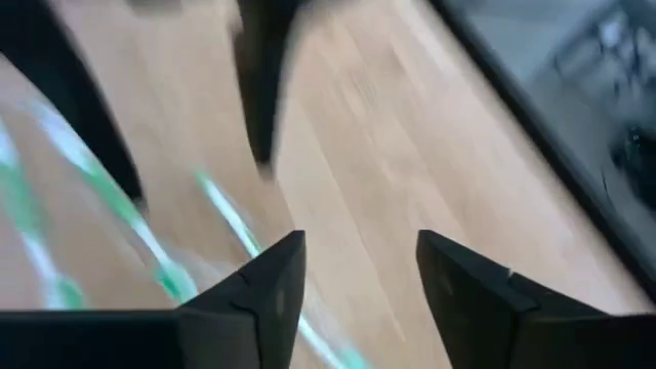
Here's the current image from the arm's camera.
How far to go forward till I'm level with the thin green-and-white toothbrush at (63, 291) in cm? 5.1 cm.
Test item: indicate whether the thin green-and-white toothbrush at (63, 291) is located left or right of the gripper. Left.
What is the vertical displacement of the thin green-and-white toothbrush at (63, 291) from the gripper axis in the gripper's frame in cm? Down 6.1 cm.
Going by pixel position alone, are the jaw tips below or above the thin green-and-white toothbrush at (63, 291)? Above.
